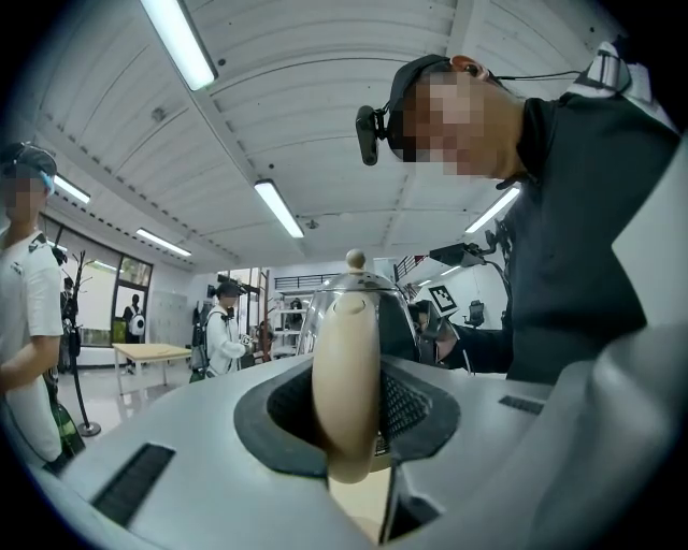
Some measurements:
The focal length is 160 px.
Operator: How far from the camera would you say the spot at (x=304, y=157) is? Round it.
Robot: roughly 153 cm
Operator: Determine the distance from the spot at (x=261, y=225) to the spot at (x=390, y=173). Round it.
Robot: roughly 233 cm
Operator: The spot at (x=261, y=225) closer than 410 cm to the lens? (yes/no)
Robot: yes
